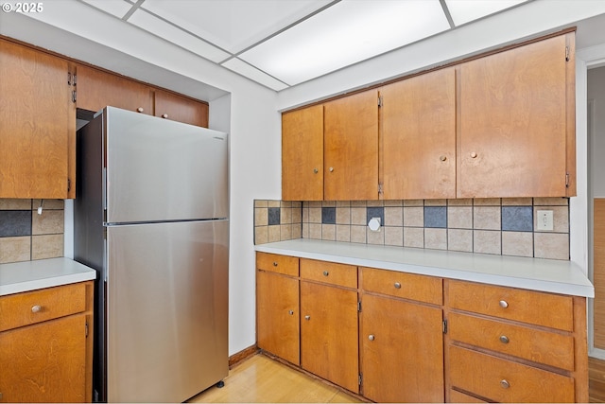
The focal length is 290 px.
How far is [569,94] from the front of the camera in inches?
55.8

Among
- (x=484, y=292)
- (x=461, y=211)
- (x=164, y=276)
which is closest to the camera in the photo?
(x=484, y=292)

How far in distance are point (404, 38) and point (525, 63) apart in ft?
2.15

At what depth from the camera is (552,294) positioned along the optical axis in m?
1.21

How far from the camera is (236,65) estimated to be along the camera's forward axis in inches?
83.7

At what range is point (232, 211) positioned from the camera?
2.23m

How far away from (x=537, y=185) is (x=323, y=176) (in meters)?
1.36

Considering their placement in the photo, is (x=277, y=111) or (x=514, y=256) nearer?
(x=514, y=256)

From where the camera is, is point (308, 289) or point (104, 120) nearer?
point (104, 120)

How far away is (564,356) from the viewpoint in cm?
119

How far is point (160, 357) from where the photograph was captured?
63.7 inches

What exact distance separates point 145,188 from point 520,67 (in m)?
2.12

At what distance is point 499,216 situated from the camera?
1827 millimetres

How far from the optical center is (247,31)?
1.71 metres

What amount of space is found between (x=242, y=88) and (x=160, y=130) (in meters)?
0.90

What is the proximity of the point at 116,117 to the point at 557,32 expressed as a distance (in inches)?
89.1

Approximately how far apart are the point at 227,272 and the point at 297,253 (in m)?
0.50

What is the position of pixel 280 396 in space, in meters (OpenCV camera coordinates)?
(-0.14, 1.25, 1.84)

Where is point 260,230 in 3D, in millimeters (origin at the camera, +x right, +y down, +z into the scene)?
(-355, 239, 2430)

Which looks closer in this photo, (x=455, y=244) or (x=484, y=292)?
(x=484, y=292)

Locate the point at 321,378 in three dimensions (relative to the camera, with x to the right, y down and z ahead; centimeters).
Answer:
(13, 122, 198)

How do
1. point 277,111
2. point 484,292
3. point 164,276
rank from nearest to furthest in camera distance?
1. point 484,292
2. point 164,276
3. point 277,111

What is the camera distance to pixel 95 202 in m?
1.56
